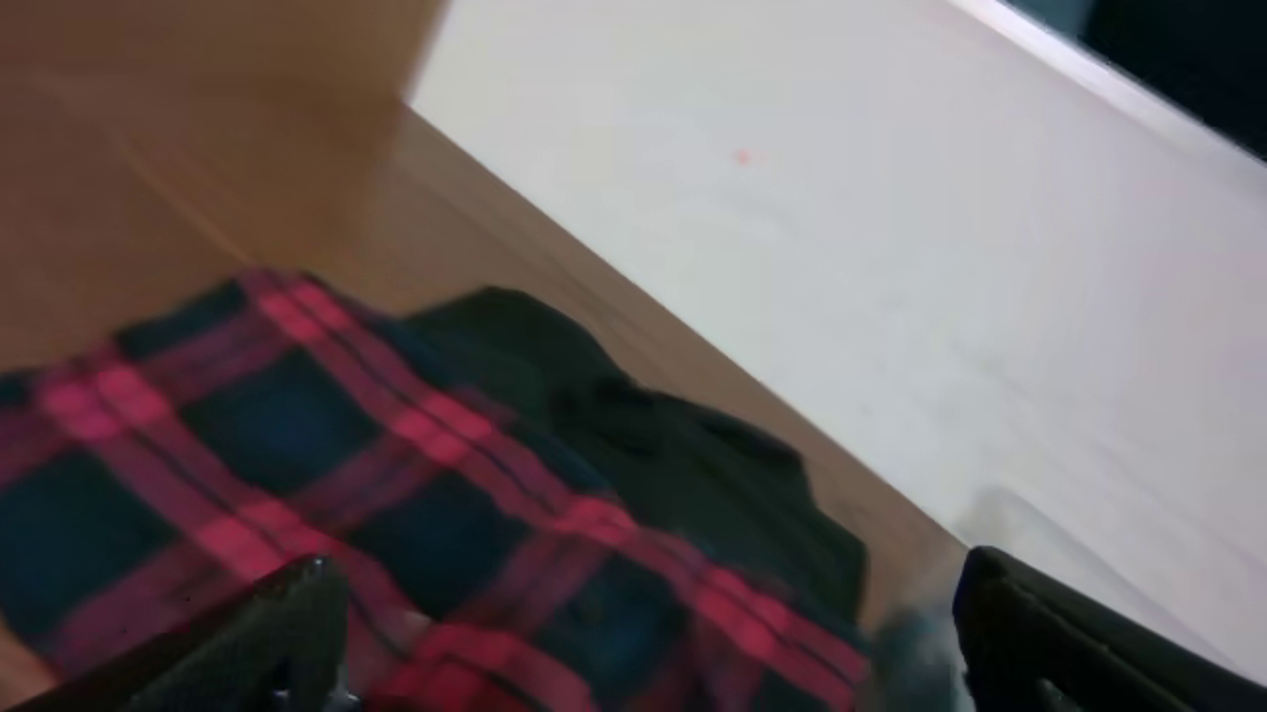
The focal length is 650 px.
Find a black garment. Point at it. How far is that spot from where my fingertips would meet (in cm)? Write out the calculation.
Where the fingertips would meet: pixel (631, 584), depth ≈ 9.5 cm
Black garment: pixel (709, 483), depth ≈ 38.4 cm
Forward = object depth − fingertip depth = 38.4 − 9.5 = 28.9 cm
Right of the fingertips ≈ 4.4 cm
Down from the fingertips ≈ 4.1 cm
Distance = √(forward² + right² + down²) = √(28.9² + 4.4² + 4.1²) = 29.5 cm
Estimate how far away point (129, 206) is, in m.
0.35
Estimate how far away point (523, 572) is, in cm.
22.1
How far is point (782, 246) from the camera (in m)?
0.59
